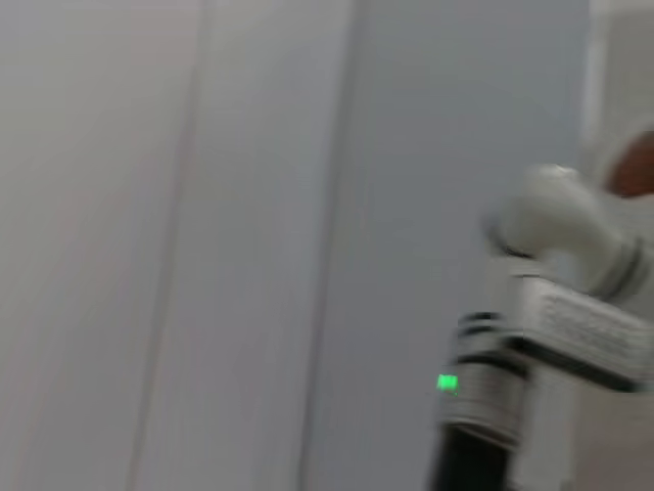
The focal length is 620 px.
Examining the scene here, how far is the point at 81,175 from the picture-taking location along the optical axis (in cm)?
59.7

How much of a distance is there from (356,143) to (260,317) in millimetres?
357

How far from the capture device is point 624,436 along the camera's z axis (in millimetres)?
1376

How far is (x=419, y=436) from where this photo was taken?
921 mm

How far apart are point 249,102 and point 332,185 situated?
256 mm

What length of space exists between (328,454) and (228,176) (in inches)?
18.36

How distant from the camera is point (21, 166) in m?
0.54

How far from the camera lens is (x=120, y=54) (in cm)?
63.9

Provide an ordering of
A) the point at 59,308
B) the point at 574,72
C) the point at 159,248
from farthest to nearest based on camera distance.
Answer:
the point at 574,72
the point at 159,248
the point at 59,308

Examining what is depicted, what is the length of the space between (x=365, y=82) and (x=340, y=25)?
124 millimetres

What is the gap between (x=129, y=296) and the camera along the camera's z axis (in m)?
0.66

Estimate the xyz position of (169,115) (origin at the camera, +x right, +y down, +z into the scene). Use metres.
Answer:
(-0.171, -0.151, 0.706)

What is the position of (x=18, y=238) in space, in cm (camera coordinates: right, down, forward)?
(-25.8, -0.8, 53.9)

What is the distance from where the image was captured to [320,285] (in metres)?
1.03

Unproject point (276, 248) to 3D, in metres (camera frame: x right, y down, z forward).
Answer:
(-0.065, 0.000, 0.920)

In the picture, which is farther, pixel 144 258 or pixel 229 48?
pixel 229 48

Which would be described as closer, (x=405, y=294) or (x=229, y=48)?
(x=229, y=48)

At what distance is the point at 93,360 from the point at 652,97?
6.191ft

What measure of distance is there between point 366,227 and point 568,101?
354 mm

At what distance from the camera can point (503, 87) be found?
962mm

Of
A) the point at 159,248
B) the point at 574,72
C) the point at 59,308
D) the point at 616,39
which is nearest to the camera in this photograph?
the point at 59,308

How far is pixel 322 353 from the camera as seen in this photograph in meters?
1.01
